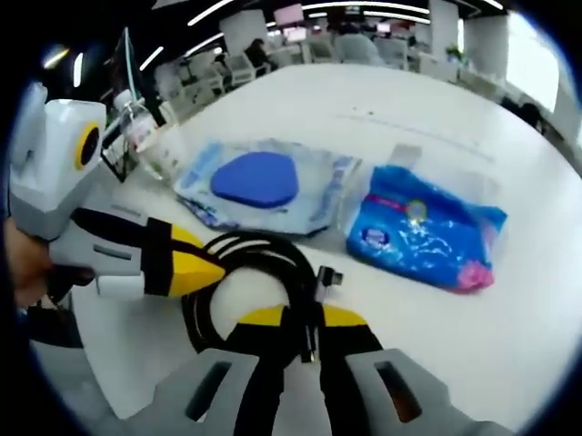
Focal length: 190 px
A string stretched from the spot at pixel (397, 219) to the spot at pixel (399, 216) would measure 0.3 cm.
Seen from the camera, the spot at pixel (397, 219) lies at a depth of 13.8 cm.
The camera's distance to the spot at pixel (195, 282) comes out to 11.0 cm.
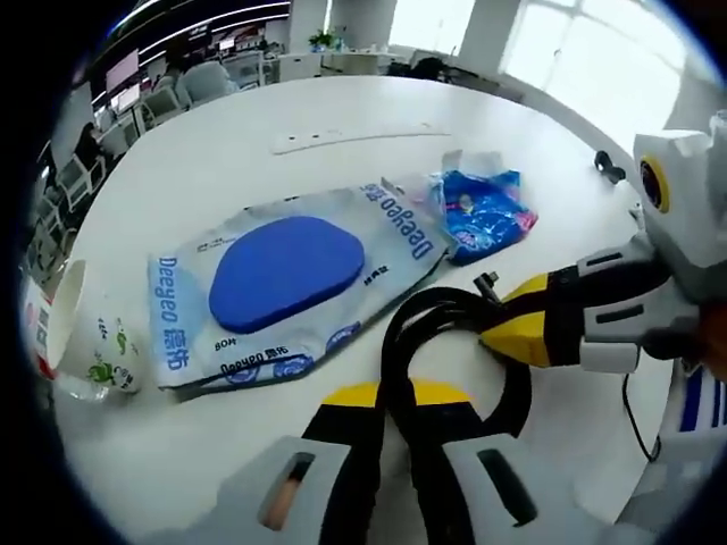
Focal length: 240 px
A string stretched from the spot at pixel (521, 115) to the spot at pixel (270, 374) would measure 114.1 cm.
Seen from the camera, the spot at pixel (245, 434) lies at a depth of 9.8 cm.
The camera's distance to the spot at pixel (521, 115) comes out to 71.2 cm.
